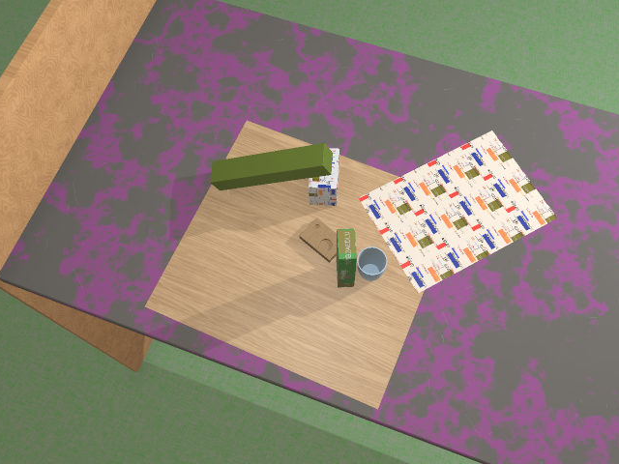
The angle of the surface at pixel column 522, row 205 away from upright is 90 degrees.
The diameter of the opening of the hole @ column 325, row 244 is 24 mm.
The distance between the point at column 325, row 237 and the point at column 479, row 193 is 299 mm.
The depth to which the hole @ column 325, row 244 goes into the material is 3 mm.
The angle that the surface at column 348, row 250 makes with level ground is 0 degrees.
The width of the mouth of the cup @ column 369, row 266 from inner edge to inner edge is 47 mm.
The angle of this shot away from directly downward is 22 degrees.
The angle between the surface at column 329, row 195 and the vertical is 0 degrees.
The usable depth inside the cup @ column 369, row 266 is 60 mm.
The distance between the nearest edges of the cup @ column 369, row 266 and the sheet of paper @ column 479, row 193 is 35 mm.
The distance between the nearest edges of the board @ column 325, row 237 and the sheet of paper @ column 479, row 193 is 64 mm.
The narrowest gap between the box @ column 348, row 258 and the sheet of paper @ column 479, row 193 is 69 mm.
